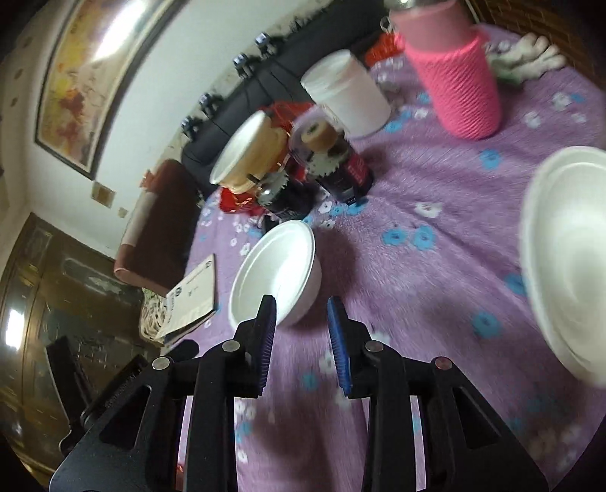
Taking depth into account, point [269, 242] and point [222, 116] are 1.223 meters apart.
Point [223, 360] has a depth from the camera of 0.071 meters.
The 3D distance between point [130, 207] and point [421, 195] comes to 2.553 meters.
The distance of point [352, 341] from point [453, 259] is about 0.122 meters.
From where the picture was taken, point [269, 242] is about 0.262 meters away.
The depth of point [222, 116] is 1.140 meters.
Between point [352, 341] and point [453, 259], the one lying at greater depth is point [453, 259].
